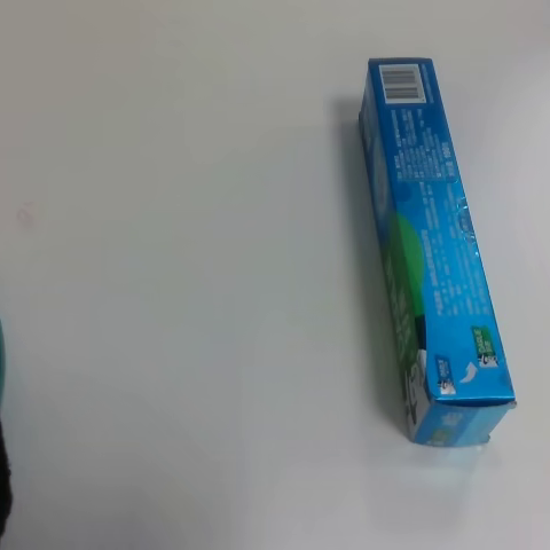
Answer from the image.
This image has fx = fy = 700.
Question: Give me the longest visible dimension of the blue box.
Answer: 243 mm.

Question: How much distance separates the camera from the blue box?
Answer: 376 mm.

